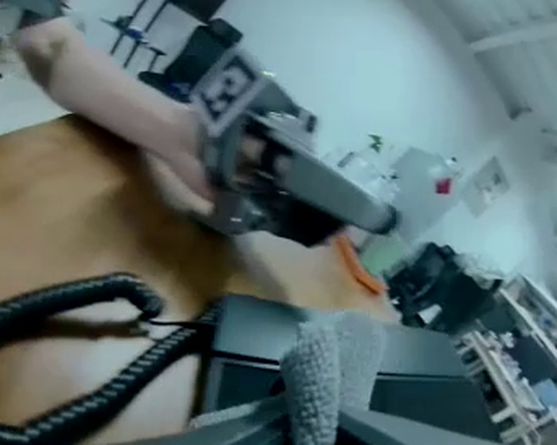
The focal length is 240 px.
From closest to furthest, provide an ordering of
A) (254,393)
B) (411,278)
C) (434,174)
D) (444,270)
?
(254,393) → (444,270) → (434,174) → (411,278)

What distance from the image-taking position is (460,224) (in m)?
2.526

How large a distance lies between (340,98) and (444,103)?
42.95 inches

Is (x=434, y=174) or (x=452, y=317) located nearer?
(x=452, y=317)

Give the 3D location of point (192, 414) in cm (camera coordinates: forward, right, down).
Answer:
(10.4, -5.0, 9.9)

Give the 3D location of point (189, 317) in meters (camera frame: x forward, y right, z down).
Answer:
(0.160, -0.064, 0.063)

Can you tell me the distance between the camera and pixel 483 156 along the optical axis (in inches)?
89.01

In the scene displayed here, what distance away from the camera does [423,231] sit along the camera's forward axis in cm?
230.4

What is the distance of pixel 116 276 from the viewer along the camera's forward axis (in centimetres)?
11.9

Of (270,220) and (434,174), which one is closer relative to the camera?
(270,220)

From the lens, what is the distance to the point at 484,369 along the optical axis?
2.229m

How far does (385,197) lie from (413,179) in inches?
33.60

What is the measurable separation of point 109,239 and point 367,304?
15.87 inches

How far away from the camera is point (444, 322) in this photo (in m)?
1.510

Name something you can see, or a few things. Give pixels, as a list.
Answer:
- springy cord [7, 315]
- cloth [315, 395]

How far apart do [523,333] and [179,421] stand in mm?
3902

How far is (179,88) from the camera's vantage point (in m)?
2.220

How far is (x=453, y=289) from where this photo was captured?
1552 mm
